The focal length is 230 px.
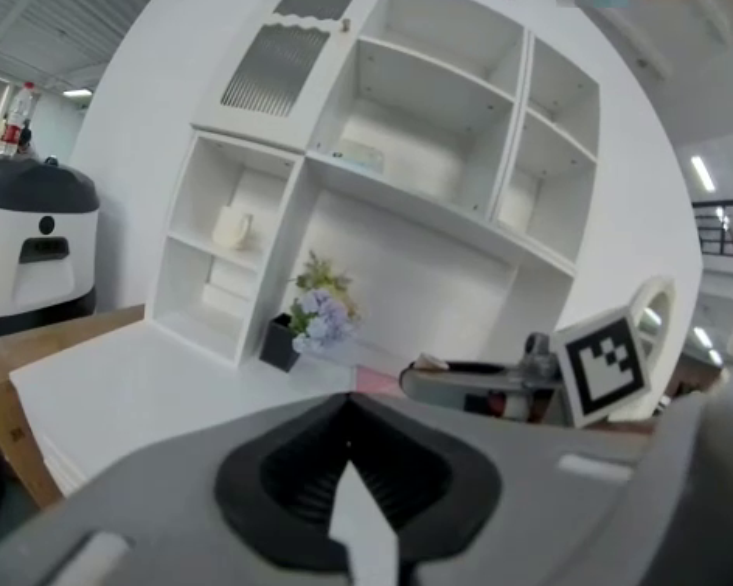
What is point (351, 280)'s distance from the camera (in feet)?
2.418

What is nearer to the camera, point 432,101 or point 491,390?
point 491,390

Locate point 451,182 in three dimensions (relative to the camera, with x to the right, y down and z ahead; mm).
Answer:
(274, -344, 687)

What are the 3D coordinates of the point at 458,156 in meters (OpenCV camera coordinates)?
(0.307, -0.433, 0.671)

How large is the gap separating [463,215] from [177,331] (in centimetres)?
74.6

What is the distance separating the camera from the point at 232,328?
0.636 meters

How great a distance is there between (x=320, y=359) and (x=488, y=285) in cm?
61.5

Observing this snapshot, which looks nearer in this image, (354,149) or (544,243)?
(354,149)

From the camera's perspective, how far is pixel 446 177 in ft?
2.241

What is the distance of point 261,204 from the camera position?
0.667 meters

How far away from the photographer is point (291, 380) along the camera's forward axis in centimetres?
57.0

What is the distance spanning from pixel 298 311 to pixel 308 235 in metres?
0.295

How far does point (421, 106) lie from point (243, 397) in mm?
905

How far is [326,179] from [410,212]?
0.244 m

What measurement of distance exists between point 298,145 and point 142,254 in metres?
0.817

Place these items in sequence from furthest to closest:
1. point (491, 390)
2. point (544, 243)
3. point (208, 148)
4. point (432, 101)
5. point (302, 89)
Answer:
point (544, 243), point (432, 101), point (208, 148), point (302, 89), point (491, 390)

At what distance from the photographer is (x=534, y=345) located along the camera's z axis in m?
0.202

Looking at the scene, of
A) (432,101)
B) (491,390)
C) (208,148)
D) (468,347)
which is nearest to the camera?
(491,390)

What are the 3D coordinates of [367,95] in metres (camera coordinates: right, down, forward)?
(0.019, -0.616, 0.598)

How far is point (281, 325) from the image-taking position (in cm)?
61.6

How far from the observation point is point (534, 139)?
20.15 inches

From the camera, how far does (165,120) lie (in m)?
0.575

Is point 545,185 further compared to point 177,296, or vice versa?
point 545,185
